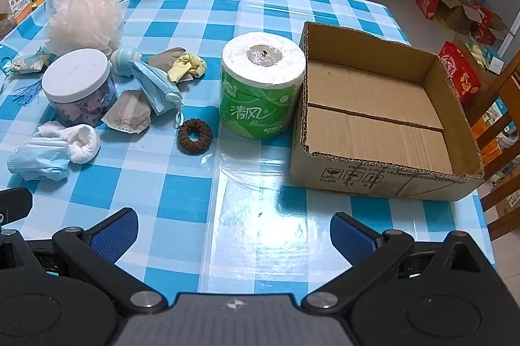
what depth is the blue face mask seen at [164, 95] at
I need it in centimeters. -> 37.8 cm
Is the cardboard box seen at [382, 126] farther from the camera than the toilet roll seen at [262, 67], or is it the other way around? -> The cardboard box
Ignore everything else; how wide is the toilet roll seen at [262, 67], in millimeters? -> 90 mm
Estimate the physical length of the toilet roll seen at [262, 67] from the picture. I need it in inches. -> 5.4 in
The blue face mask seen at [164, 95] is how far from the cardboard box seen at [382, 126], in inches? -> 12.2 in
